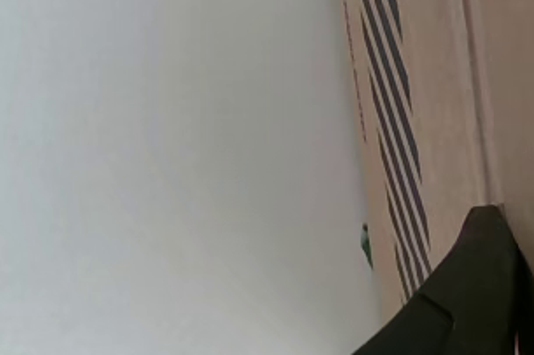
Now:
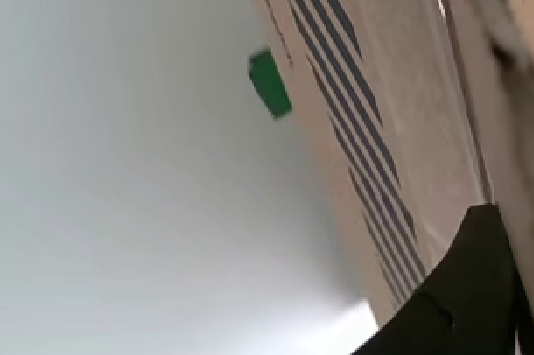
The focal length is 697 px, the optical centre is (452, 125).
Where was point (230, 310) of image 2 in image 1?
out of view
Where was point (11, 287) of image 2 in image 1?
out of view
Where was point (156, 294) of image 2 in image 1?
out of view
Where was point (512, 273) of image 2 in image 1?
on the gripper
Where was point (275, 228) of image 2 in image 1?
out of view
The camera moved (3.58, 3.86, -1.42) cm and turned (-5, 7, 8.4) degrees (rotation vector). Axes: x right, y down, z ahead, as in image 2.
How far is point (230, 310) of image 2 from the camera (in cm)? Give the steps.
In image 1: out of view, so can't triangulate
Depth ≈ 25.6 cm
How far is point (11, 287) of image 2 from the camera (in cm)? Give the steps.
In image 1: out of view, so can't triangulate
Depth ≈ 22.3 cm
